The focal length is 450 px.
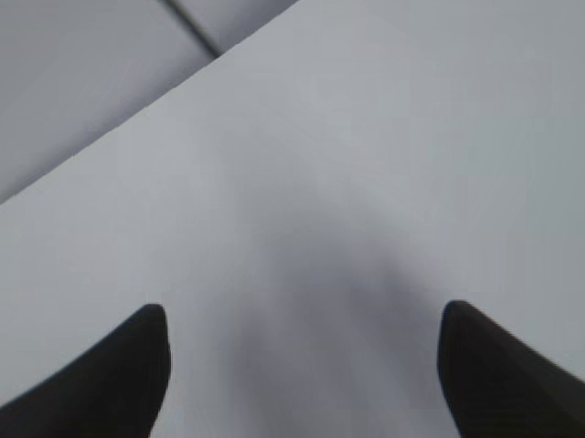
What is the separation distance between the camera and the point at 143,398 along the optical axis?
102 mm

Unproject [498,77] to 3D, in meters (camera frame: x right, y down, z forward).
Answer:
(0.110, -0.068, 0.243)

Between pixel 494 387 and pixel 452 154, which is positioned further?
pixel 452 154

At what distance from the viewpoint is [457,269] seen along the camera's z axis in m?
0.210

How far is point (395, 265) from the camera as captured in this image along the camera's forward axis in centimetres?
22.2

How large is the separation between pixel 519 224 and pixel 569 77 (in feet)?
0.278

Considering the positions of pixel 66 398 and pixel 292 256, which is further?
pixel 292 256

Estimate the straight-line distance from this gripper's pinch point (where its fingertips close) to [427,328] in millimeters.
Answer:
106

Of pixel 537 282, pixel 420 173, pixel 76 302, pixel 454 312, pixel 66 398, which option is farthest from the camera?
pixel 76 302

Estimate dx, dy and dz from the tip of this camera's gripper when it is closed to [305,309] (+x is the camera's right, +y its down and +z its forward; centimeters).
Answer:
(0.4, 2.2, 10.8)

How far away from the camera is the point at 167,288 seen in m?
0.265

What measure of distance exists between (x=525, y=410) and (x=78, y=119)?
329 mm

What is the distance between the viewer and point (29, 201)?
1.123ft

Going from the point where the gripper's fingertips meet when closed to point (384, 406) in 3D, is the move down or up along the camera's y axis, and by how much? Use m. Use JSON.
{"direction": "down", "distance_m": 0.057}

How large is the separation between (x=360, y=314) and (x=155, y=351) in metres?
0.129

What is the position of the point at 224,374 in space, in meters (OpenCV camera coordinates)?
(-0.035, 0.088, 0.231)

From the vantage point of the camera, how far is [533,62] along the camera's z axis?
0.787 ft

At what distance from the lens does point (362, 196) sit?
24.3cm

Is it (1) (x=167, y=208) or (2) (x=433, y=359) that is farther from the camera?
(1) (x=167, y=208)

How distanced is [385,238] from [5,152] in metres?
0.272

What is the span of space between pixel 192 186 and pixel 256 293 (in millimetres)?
88

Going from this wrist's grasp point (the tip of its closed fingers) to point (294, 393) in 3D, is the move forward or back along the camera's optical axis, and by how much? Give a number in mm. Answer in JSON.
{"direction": "forward", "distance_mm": 94}

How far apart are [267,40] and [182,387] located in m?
0.230

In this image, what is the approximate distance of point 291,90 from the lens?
291mm

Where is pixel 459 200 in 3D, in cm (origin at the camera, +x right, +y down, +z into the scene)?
(8.3, -0.2, 22.3)

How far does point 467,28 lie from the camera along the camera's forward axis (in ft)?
0.859

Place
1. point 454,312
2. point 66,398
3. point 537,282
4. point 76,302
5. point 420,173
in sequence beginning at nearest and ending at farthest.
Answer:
point 66,398, point 454,312, point 537,282, point 420,173, point 76,302
